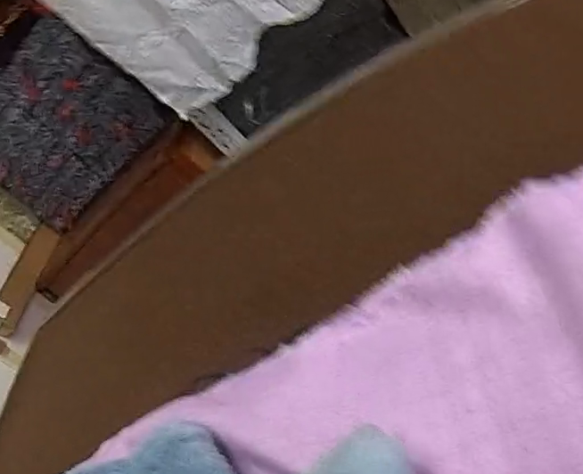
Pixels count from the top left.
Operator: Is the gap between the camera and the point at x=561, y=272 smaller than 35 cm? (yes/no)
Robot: yes
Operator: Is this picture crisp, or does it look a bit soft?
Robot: a bit soft and blurry
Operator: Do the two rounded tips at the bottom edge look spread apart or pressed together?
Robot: spread apart
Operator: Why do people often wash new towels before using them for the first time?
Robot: Washing removes loose lint and leftover finishing chemicals, which helps them absorb water better.
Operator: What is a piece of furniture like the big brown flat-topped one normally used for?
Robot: putting things on or working at
